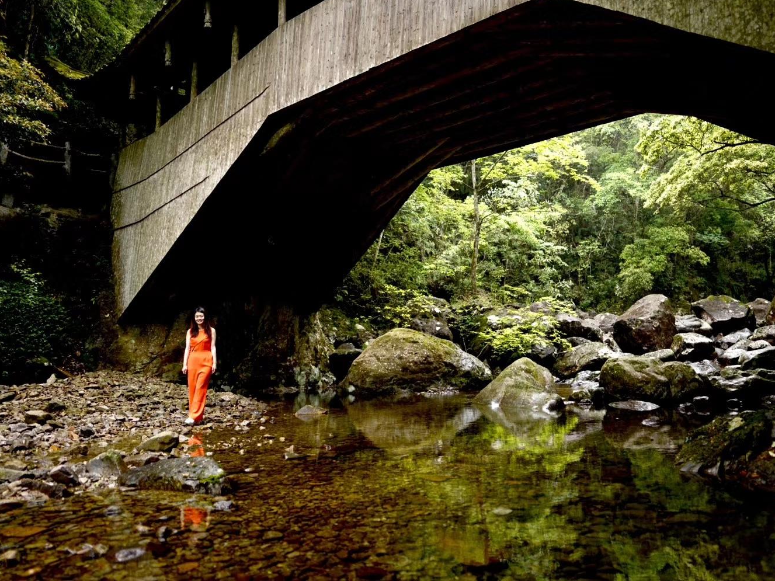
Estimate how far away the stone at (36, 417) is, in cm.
564.1
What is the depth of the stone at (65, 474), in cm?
357.2
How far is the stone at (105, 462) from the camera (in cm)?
387.9
